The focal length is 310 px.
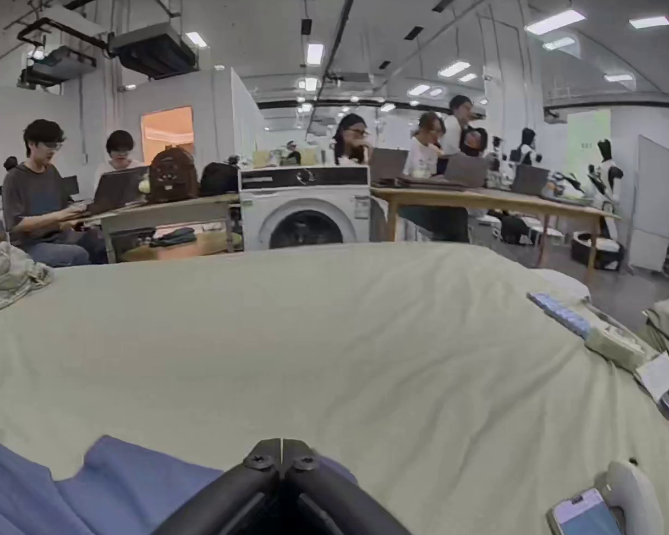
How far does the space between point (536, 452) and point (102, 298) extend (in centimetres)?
88.0

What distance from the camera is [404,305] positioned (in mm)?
586

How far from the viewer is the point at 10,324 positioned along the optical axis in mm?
448

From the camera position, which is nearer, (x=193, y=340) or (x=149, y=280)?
(x=193, y=340)

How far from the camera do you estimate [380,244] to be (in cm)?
108.7

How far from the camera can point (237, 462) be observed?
243 mm

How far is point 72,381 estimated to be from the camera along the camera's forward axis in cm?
31.6

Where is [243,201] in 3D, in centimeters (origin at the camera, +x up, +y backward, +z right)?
(30.1, -133.8, -39.3)

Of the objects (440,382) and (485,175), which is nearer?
(440,382)

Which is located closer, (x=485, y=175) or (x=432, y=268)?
(x=432, y=268)

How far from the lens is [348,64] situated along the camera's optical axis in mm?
7196

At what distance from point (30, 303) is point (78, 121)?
6.134 meters

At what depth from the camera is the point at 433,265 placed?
838 millimetres

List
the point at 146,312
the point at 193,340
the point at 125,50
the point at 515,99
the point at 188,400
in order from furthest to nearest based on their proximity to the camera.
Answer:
1. the point at 515,99
2. the point at 125,50
3. the point at 146,312
4. the point at 193,340
5. the point at 188,400

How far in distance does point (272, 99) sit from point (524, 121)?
566.6 cm

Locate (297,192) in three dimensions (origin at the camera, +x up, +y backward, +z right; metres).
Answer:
(0.332, -1.355, -0.156)

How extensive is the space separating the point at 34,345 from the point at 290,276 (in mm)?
594

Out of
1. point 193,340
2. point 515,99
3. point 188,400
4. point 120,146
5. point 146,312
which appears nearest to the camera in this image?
point 188,400

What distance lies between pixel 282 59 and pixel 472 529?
8376mm

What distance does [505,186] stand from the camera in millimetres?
1908

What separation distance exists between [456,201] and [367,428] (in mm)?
1352

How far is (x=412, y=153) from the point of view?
220.4 centimetres

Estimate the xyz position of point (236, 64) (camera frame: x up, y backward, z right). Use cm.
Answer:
(499.2, -636.6, -210.1)
